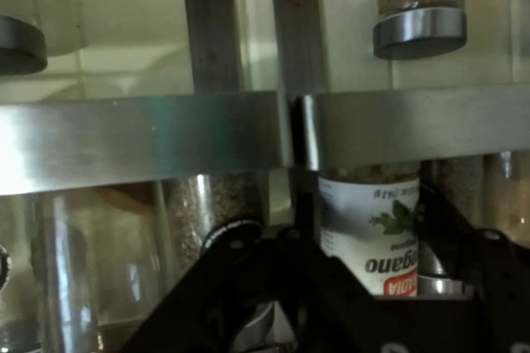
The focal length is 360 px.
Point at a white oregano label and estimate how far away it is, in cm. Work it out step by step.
Position in the image: (378, 248)
Edge pixels: (321, 236), (416, 237)
Size in pixels = √((416 − 321)² + (237 − 236)²) = 95 px
Real size ≈ 3.9 cm
Distance = focal length × real size ÷ size in pixels = 360 × 3.9 ÷ 95 = 14.8 cm
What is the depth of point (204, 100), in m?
0.110
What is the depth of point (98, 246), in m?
0.135
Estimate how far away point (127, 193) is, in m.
0.134
